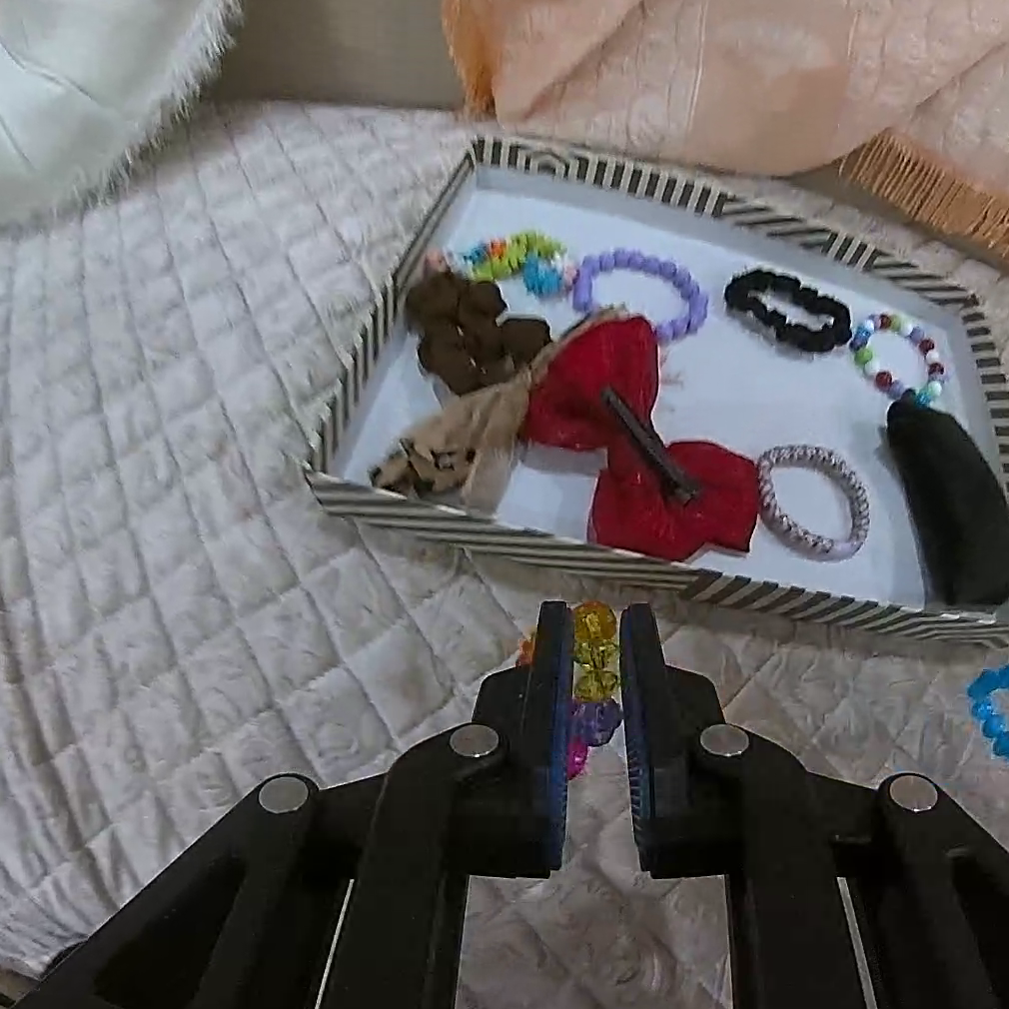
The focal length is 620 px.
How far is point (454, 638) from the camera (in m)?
0.217
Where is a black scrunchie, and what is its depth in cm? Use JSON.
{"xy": [746, 291], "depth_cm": 32.2}
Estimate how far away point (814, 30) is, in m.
0.299
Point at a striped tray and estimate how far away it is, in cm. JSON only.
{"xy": [507, 187], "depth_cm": 33.2}
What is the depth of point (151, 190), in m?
0.305
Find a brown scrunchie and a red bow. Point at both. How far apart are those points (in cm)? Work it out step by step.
Brown scrunchie: pixel (475, 349), depth: about 26.0 cm
Red bow: pixel (668, 503), depth: about 23.7 cm
Gap in the image plane: about 10.3 cm
Depth gap = 26.0 - 23.7 = 2.3 cm
Total distance = sqrt(gap in the image plane^2 + depth gap^2) = sqrt(10.3^2 + 2.3^2) = 10.6 cm
